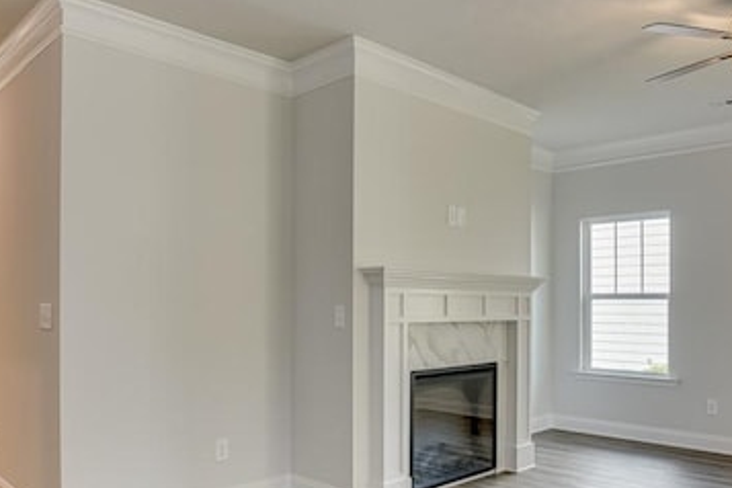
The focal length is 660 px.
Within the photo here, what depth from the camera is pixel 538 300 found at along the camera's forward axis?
21.0 ft

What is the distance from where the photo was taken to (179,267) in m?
3.83

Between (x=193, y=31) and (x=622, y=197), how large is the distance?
13.3ft

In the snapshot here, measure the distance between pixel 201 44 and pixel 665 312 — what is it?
4358 millimetres

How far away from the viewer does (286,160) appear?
437 cm

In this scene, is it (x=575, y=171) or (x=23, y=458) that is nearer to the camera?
(x=23, y=458)

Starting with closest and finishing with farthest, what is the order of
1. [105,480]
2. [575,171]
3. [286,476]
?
[105,480], [286,476], [575,171]

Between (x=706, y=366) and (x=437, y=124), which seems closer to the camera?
(x=437, y=124)

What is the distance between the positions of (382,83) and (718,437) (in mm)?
4016

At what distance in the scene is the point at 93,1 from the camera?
11.6 feet

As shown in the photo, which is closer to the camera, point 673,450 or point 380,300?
point 380,300

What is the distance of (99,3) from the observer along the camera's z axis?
11.7ft

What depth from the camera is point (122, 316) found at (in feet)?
11.8

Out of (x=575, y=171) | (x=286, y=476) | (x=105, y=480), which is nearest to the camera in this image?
(x=105, y=480)

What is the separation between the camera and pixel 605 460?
502cm

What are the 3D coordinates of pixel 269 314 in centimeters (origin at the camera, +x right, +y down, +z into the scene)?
(-60, 46, 420)

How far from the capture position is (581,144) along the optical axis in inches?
246

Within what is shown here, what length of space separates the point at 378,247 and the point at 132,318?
4.75 ft

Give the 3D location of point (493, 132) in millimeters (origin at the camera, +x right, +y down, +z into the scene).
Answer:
(947, -812, 4949)

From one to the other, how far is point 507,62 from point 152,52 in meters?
2.09

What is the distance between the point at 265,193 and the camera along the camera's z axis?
4253mm

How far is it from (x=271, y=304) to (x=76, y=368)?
1.21 metres

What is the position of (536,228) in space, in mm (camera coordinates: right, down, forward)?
(1668, -140, 6412)
